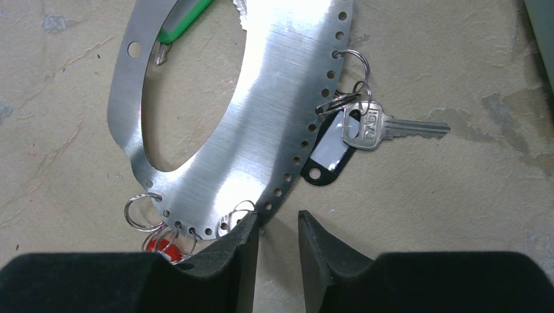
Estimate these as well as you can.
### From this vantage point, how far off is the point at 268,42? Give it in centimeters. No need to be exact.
15 centimeters

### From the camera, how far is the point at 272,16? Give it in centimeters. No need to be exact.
15 centimeters

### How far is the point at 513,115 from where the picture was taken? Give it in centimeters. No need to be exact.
14 centimeters

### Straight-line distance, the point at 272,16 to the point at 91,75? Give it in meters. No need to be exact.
0.12 meters

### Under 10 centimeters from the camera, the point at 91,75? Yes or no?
no

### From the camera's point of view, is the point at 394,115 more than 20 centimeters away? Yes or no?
no

